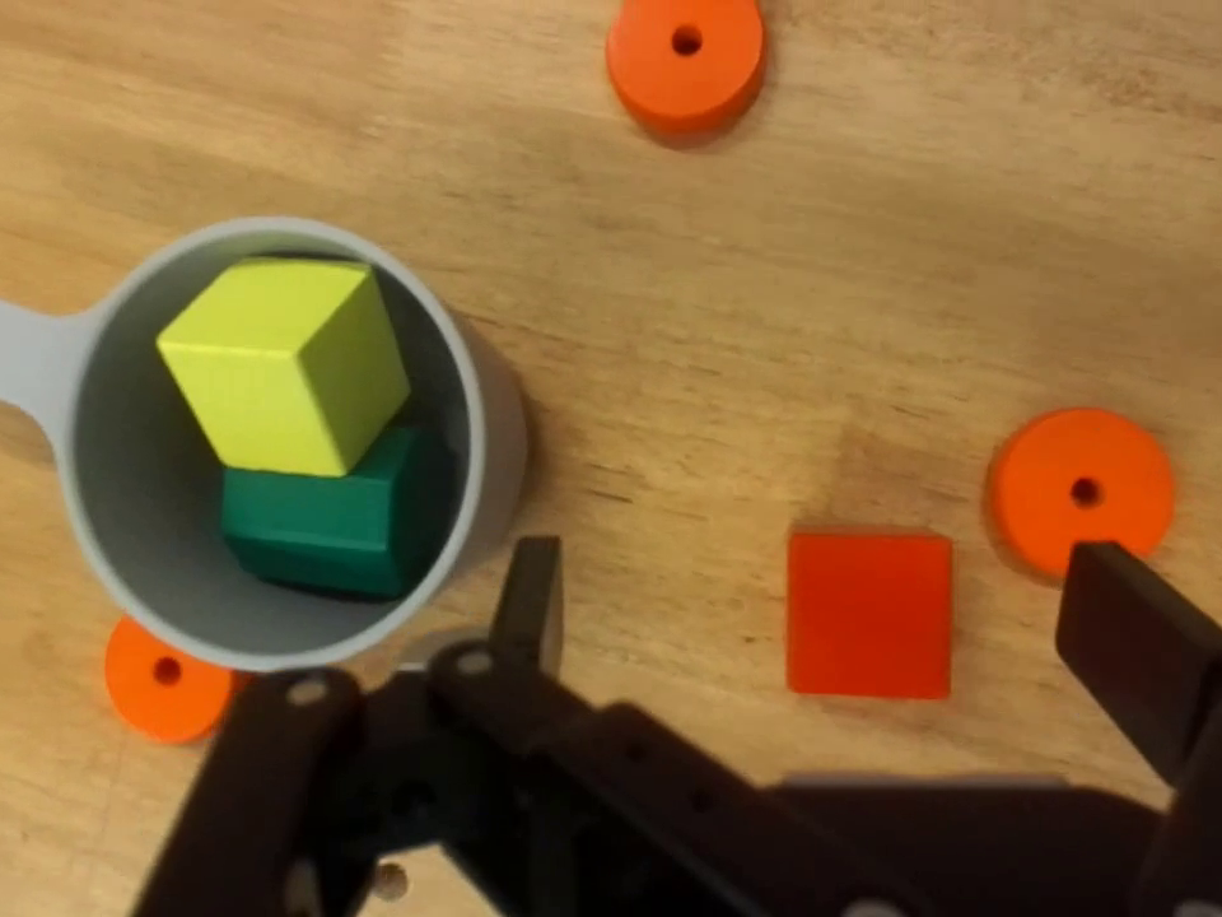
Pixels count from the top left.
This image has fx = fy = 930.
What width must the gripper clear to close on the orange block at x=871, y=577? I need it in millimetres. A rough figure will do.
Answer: 32 mm
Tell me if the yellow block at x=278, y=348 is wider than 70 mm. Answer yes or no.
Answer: no
